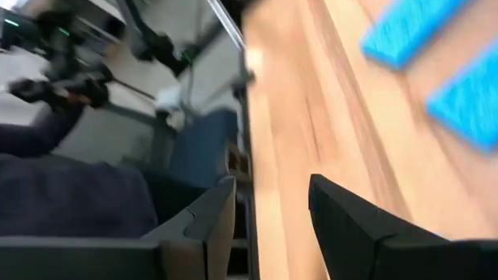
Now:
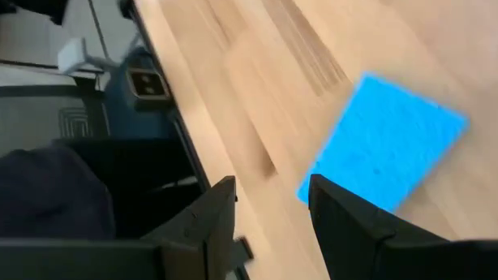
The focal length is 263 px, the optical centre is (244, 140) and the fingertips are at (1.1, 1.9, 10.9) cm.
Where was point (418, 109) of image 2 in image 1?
out of view
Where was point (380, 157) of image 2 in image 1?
out of view
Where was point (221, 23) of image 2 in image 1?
[316, 141]
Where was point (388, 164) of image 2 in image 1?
out of view
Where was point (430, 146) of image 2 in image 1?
out of view
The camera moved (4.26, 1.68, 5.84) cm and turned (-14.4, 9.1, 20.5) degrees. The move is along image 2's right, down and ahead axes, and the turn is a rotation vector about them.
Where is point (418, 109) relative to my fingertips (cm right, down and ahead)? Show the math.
In image 1: out of view, so can't triangulate
Estimated depth ≈ 14.3 cm
Right of the camera = (x − centre x) × depth ÷ focal length = (418 − 244) × 14.3 ÷ 263 = 9.5 cm
Down from the camera = (y − centre y) × depth ÷ focal length = (109 − 140) × 14.3 ÷ 263 = -1.7 cm
Offset = (right, down, depth) − fingertips = (9.5, -1.7, 14.3) − (1.1, 1.9, 10.9) = (8.4, -3.6, 3.4) cm
Would the fingertips close on that exact spot? no
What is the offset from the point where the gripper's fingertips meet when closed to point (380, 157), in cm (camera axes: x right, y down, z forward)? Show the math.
In image 1: out of view, so can't triangulate
Estimated depth ≈ 15.6 cm
Right of the camera = (x − centre x) × depth ÷ focal length = (380 − 244) × 15.6 ÷ 263 = 8.1 cm
Down from the camera = (y − centre y) × depth ÷ focal length = (157 − 140) × 15.6 ÷ 263 = 1.0 cm
Offset = (right, down, depth) − fingertips = (8.1, 1.0, 15.6) − (1.1, 1.9, 10.9) = (7.0, -0.9, 4.7) cm
Would the fingertips close on that exact spot? no
